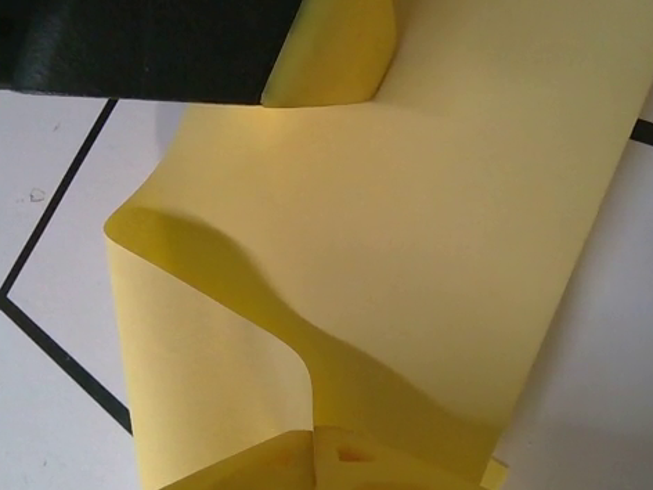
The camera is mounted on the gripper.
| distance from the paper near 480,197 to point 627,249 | 2.6 centimeters |
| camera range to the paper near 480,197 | 10.2 centimeters |
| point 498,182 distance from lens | 10.2 centimeters |
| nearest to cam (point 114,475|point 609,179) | Point 609,179 |
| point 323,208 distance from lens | 11.4 centimeters |
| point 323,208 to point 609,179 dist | 5.3 centimeters |
